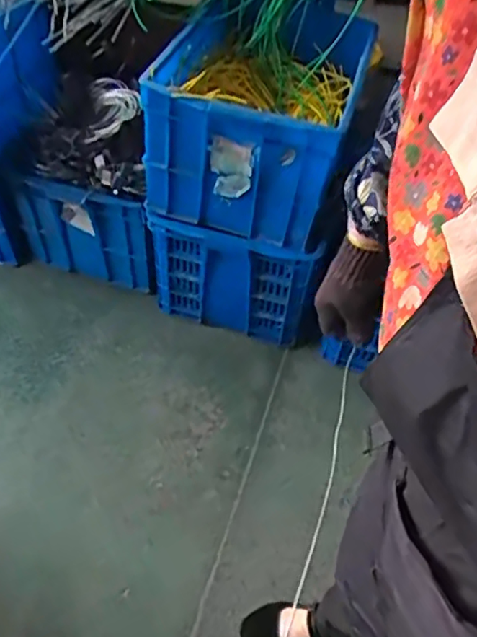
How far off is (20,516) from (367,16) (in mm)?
1289

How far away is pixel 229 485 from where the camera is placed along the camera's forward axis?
1219mm

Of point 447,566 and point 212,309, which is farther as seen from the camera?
point 212,309

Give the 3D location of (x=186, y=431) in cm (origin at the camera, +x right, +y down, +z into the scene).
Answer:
(-11.6, 25.3, 126.8)

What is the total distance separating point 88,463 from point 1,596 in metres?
0.288

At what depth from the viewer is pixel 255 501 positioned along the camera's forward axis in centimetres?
121.4

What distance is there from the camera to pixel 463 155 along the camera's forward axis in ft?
0.710

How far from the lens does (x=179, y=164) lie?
108.1 cm

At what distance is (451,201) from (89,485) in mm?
1095

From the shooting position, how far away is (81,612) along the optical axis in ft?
3.452

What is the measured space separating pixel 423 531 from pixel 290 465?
91.6 cm

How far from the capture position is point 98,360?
4.471 ft

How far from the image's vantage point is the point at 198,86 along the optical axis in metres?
1.159

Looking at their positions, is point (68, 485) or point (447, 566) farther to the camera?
point (68, 485)

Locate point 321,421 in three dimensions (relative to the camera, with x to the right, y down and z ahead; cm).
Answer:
(19.3, 24.2, 132.8)

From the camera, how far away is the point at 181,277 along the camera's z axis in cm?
132.0

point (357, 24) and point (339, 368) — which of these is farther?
point (339, 368)

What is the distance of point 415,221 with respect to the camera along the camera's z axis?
268 millimetres

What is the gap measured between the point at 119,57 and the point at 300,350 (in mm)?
800

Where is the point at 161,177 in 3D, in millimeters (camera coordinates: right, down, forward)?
(-155, -284, 1128)

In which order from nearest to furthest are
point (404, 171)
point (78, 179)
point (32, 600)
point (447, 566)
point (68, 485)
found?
point (404, 171) → point (447, 566) → point (32, 600) → point (68, 485) → point (78, 179)

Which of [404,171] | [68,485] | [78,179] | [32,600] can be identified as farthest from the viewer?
[78,179]

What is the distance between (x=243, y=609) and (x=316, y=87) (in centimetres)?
110.4
